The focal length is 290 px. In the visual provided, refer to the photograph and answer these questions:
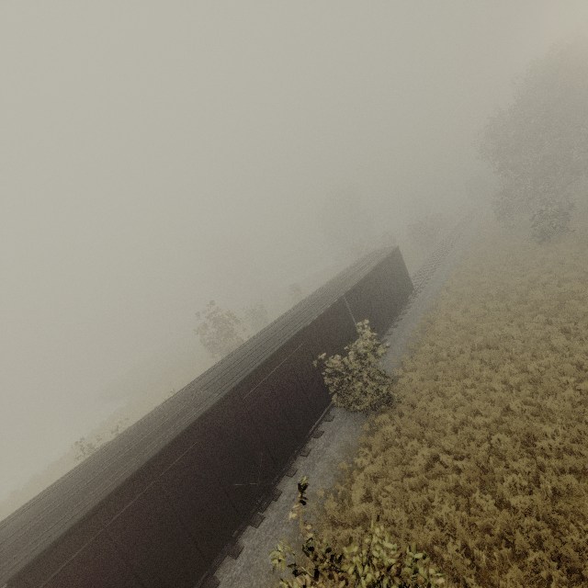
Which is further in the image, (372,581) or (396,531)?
(396,531)

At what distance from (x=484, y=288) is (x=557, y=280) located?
14.1 ft

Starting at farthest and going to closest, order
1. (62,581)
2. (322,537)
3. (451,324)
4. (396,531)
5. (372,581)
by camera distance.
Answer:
(451,324)
(322,537)
(396,531)
(62,581)
(372,581)

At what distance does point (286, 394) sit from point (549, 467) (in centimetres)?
838

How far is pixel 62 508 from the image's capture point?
22.7ft

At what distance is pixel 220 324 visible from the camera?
24.6 metres

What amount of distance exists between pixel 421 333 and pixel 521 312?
5409mm

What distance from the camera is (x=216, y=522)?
8656 millimetres

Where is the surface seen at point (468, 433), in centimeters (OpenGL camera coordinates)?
(644, -514, -1087)

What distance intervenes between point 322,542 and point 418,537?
3.03m

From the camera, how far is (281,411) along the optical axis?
1121cm

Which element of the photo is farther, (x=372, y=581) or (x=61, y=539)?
(x=61, y=539)

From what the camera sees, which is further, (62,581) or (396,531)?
(396,531)

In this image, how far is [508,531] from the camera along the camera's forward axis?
299 inches

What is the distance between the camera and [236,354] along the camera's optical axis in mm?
12562

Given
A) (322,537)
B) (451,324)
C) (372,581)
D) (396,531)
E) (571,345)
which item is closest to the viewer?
(372,581)

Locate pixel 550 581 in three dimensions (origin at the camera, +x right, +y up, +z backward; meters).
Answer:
(5.50, -6.15, -6.30)

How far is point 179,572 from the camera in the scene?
773 centimetres

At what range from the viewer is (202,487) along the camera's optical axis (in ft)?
28.1

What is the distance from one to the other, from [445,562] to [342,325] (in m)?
9.38
